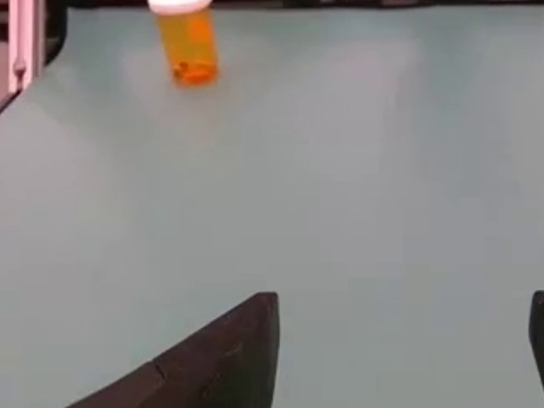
The actual distance between the surface at x=196, y=41 and the surface at x=480, y=371 is close to 12.7 inches.
Between the surface at x=196, y=41 and the surface at x=236, y=275, the one closer to the camera is the surface at x=236, y=275.
The surface at x=275, y=262 is at a depth of 11.2 inches.
In camera coordinates, the surface at x=486, y=31 has a depth of 18.5 inches.
The photo places the surface at x=372, y=374 at a depth of 8.9 inches.
